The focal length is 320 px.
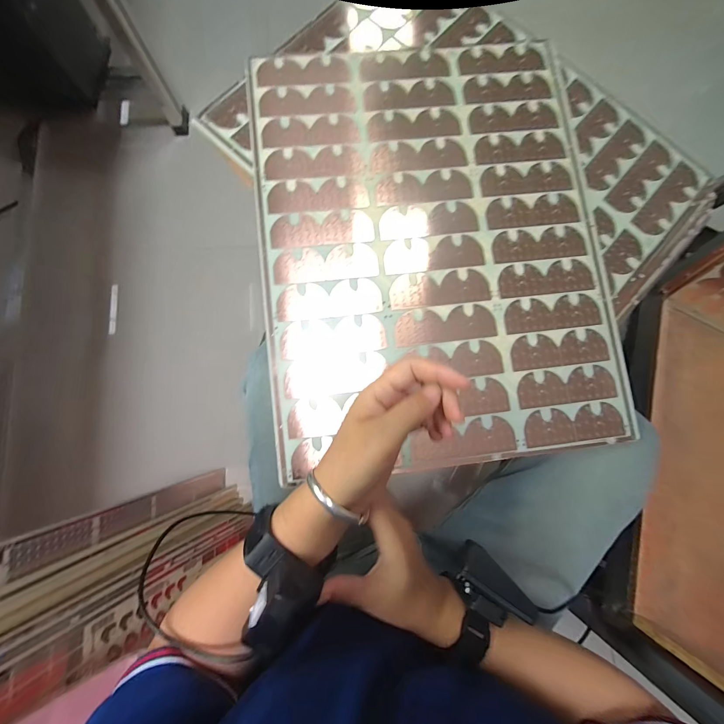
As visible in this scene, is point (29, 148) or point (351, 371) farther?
point (29, 148)

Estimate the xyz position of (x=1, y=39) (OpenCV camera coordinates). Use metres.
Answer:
(-0.817, -0.731, 0.718)

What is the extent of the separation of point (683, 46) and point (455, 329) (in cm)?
197.4

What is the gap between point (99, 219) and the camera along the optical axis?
880mm

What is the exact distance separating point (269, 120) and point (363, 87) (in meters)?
0.12

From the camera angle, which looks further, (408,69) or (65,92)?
(65,92)

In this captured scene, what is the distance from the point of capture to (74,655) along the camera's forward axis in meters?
0.36

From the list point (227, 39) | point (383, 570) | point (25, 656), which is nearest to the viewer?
point (383, 570)

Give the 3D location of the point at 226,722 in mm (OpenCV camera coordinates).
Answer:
(-84, 223, 196)

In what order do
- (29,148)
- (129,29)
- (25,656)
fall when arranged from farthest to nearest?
(29,148) > (129,29) > (25,656)

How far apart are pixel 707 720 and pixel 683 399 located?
0.43 m

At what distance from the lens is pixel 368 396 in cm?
23.2

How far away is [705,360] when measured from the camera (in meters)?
0.58

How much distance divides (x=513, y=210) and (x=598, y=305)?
151 mm

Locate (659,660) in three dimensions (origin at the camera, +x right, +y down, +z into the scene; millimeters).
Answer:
(341, 342, 363)

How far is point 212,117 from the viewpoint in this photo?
0.38 m

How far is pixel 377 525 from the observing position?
266 millimetres

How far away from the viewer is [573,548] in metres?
0.38

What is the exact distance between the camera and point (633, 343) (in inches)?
24.45

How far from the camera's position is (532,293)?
0.37 meters

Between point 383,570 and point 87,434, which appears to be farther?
point 87,434

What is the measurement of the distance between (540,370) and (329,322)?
0.805 feet

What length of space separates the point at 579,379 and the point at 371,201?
31.5cm
